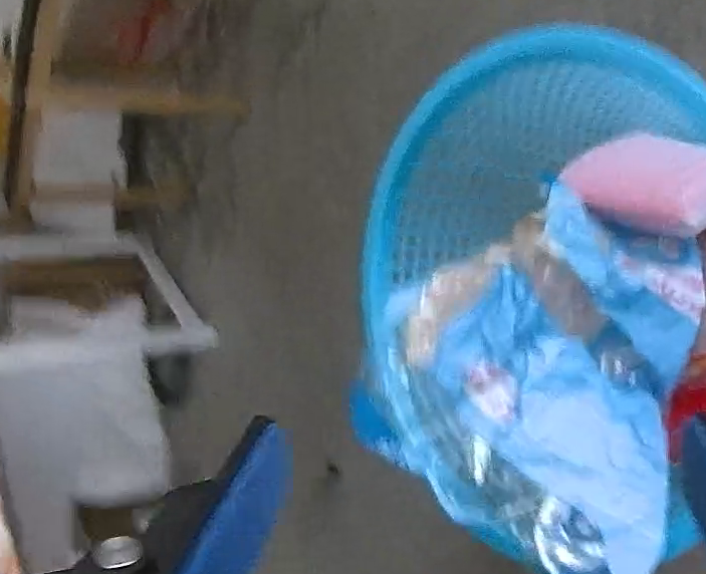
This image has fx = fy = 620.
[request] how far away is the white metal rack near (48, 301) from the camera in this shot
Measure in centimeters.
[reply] 152.4cm
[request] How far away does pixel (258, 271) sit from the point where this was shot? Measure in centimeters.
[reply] 98.3cm
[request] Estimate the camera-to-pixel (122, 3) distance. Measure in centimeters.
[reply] 116.9cm
